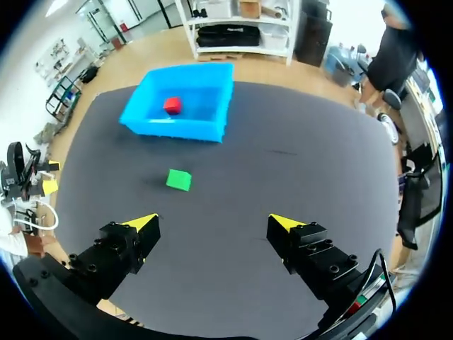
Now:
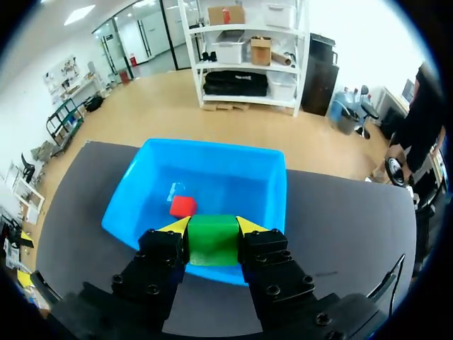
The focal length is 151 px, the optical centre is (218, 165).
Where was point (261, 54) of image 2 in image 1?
[250, 8]
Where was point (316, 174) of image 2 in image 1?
[272, 86]
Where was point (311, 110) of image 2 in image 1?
[305, 61]
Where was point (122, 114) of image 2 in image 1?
[119, 76]
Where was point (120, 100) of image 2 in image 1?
[116, 64]
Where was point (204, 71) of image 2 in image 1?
[197, 26]
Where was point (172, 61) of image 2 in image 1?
[164, 21]
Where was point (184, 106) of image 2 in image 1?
[179, 59]
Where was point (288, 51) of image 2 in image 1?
[279, 5]
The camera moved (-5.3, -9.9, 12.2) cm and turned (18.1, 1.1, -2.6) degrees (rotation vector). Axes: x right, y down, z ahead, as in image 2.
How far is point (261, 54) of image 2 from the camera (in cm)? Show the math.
Same point in image 1: (250, 8)
Lens distortion: too large to triangulate
Depth ≈ 99.7 cm
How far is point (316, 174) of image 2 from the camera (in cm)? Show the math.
Same point in image 1: (272, 86)
Lens distortion: too large to triangulate
Depth ≈ 24.3 cm
